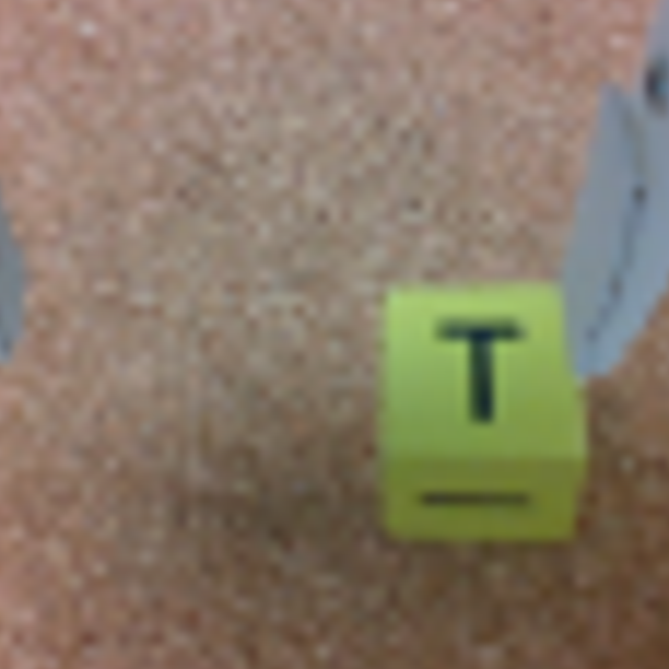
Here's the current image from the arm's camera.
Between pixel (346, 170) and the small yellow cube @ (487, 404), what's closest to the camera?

small yellow cube @ (487, 404)

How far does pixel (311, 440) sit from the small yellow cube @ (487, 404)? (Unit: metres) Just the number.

0.049

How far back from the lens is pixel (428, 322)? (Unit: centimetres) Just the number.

22.0

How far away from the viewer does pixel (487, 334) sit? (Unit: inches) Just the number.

8.6

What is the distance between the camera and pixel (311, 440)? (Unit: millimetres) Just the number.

247

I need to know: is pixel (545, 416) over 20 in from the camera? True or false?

false

